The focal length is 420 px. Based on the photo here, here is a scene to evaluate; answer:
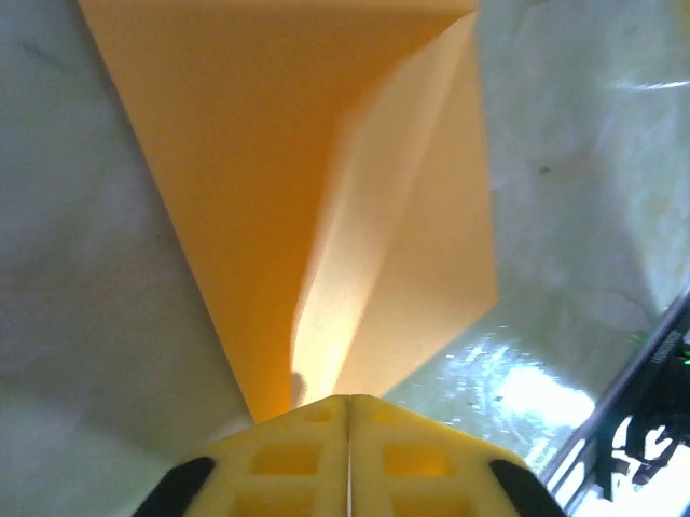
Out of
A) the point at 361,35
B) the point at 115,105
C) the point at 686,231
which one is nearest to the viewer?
the point at 115,105

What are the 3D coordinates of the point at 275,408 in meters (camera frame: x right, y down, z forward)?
(-0.017, 0.037, 0.105)

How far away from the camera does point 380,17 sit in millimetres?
101

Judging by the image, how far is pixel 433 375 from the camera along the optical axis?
144mm

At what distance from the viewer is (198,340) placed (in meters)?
0.09

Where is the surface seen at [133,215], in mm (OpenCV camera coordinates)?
(-38, -8, 76)

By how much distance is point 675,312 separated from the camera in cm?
32.0

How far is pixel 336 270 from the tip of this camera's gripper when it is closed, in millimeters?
30

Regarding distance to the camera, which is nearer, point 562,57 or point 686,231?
point 562,57

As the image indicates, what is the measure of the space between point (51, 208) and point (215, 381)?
47mm

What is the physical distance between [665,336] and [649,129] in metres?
0.17

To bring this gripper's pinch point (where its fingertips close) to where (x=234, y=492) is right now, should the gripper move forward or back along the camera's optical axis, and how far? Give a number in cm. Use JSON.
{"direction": "back", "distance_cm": 3.8}

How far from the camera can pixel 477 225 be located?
0.466ft

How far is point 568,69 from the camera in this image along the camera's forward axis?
159mm

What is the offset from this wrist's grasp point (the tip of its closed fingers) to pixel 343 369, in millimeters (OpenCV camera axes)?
(-2, 1, 22)

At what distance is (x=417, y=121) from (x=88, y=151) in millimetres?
80

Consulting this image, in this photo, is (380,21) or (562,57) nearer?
(380,21)

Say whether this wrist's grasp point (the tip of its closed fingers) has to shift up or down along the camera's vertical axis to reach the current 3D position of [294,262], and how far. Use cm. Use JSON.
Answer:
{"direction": "up", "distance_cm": 2.9}

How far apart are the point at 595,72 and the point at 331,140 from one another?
0.450ft

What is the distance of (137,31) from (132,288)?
0.04 meters

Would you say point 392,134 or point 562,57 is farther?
point 562,57

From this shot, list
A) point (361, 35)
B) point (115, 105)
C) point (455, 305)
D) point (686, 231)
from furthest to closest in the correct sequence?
1. point (686, 231)
2. point (455, 305)
3. point (361, 35)
4. point (115, 105)

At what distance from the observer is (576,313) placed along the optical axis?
0.682 ft

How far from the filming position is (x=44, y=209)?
0.224 feet

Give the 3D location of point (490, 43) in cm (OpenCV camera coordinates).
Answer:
(4.4, -6.5, 12.8)

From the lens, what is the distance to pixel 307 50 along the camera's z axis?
0.09 meters

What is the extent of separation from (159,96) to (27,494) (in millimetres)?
75
